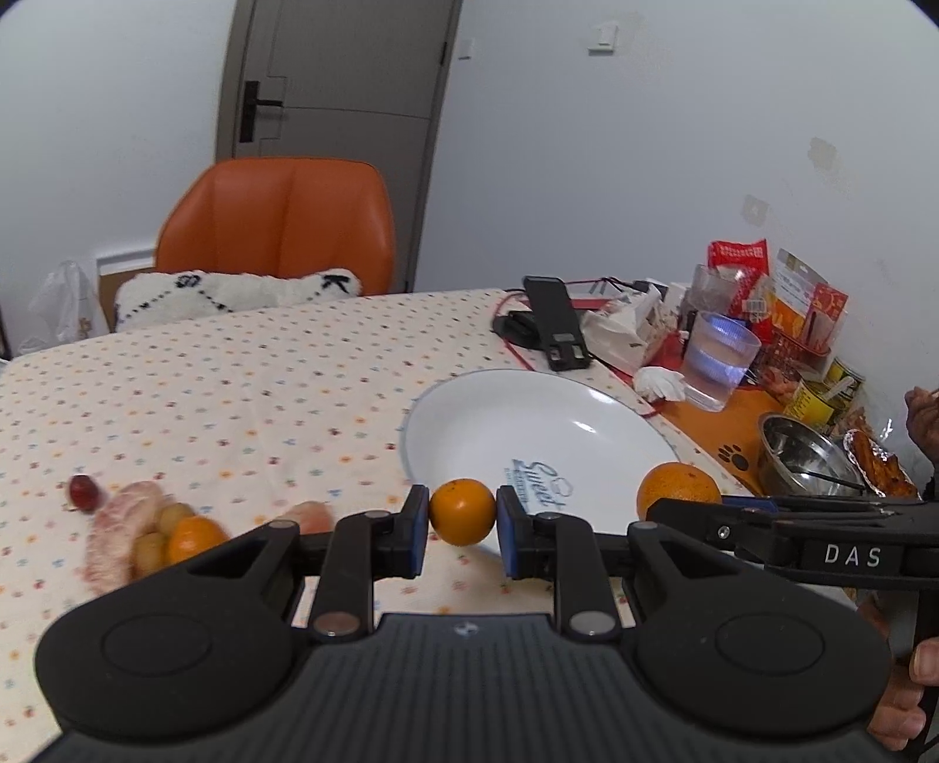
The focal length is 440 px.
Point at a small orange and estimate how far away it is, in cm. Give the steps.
Pixel: (461, 504)
Edges: (462, 479), (462, 545)
Span in the image = 545 - 479 = 66 px
Real span ~ 2.3 cm
Depth = focal length * real span / span in the image = 440 * 2.3 / 66 = 15.3 cm
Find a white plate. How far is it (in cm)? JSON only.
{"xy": [572, 449], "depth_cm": 34.3}
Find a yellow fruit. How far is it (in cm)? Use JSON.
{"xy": [193, 536], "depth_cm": 18.3}
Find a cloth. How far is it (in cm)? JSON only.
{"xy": [148, 300], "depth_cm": 59.5}
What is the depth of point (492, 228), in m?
1.42
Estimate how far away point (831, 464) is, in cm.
34.4
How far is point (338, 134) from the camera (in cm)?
140.0
